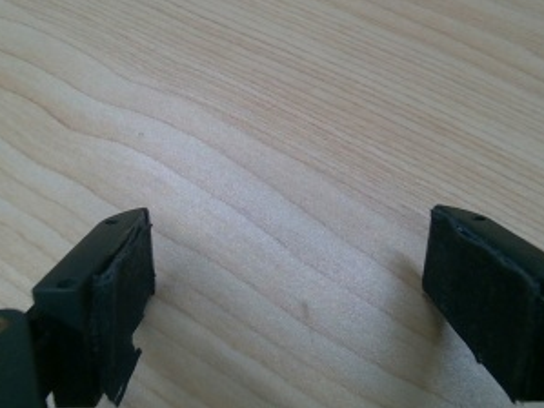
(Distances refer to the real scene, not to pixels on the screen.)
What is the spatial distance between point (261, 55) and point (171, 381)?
113 mm

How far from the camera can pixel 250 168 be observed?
122mm

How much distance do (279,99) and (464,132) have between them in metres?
0.063

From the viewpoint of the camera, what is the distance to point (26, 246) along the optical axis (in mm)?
105

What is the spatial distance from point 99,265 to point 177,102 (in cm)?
8.5

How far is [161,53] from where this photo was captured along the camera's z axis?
0.475 feet

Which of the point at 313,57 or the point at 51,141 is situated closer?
the point at 51,141

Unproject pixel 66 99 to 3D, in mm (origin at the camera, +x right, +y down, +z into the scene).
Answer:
(-70, -36, 131)

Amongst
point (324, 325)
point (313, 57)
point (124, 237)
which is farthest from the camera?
point (313, 57)

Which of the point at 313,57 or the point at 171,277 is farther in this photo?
the point at 313,57

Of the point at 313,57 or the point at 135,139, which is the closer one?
the point at 135,139

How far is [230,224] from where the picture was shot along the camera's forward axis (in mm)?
112

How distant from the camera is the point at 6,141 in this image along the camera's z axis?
12.2 cm

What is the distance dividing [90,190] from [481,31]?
0.159 meters

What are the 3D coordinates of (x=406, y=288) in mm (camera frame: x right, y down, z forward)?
(36, 22, 106)

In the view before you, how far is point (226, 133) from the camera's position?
12.8 cm

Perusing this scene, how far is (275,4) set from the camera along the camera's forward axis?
0.162 metres

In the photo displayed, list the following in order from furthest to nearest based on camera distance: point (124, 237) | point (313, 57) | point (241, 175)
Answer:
point (313, 57) → point (241, 175) → point (124, 237)

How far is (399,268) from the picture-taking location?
0.109 m

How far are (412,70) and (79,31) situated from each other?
0.416ft

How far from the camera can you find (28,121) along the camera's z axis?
0.126 metres

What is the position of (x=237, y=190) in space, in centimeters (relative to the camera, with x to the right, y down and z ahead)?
(-1.0, -0.4, 11.8)
